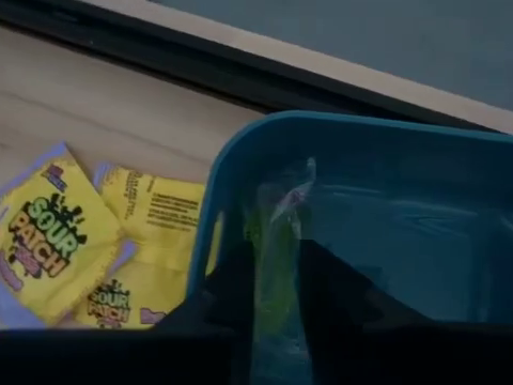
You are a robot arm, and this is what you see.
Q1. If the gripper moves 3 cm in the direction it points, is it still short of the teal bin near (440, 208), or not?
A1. Yes.

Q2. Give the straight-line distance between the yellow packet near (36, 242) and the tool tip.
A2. 12.2 cm.

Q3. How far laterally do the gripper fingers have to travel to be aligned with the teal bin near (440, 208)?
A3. 8.4 cm right.

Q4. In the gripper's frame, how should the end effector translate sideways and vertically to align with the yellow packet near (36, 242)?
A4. 10.7 cm left, 2.5 cm down.

